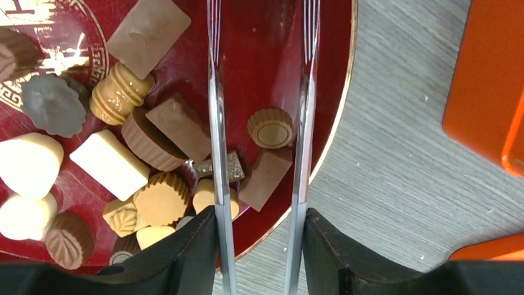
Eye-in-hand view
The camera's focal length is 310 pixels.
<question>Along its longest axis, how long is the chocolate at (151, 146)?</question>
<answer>33 mm</answer>
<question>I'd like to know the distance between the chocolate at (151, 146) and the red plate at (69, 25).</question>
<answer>68 mm</answer>
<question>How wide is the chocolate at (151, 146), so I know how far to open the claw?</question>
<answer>16 mm</answer>
